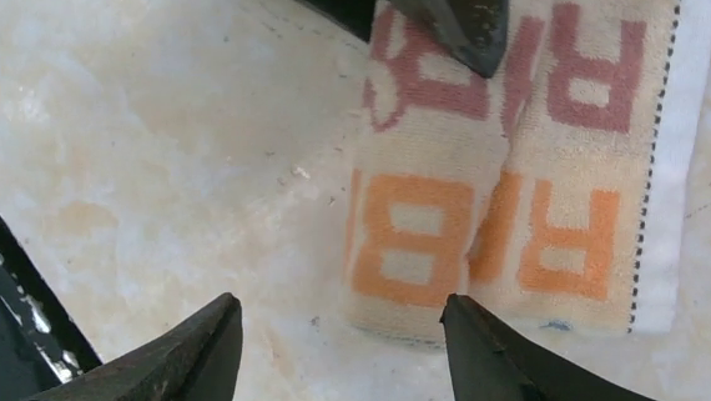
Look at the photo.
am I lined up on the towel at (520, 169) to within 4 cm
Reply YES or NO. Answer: NO.
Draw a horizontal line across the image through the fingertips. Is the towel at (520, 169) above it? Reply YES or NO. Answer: YES.
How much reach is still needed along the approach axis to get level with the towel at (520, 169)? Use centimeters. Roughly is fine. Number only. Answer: 6
